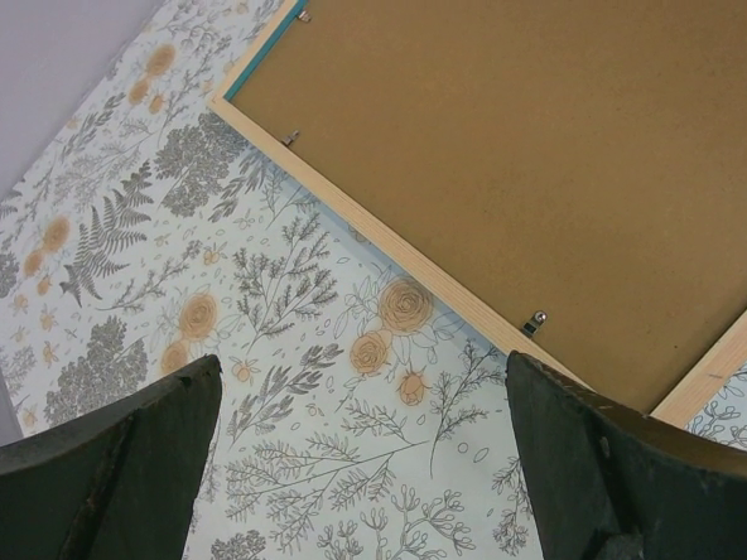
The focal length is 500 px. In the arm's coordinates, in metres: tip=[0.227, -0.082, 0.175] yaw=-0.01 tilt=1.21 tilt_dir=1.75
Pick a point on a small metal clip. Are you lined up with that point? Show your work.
Small metal clip: at (539, 318)
Where the gripper would land, going straight down: (484, 411)
Gap right in the picture ≈ 0.037 m
Gap up in the picture ≈ 0.050 m
Picture right, in the arm's axes = (cos(yaw), sin(yaw)) = (cos(-0.01), sin(-0.01)) = (1.000, -0.010)
Picture up, in the arm's axes = (-sin(yaw), cos(yaw)) = (0.010, 1.000)
Move = gap right · picture right + gap up · picture up = 0.037 · (1.000, -0.010) + 0.050 · (0.010, 1.000) = (0.037, 0.050) m
Goal = tip + move = (0.227, -0.082) + (0.037, 0.050) = (0.264, -0.032) m
Distance to move = √(0.037² + 0.050²) = 0.062 m
Lined up (within 0.02 m)? 0.062 ≥ 0.02, so no
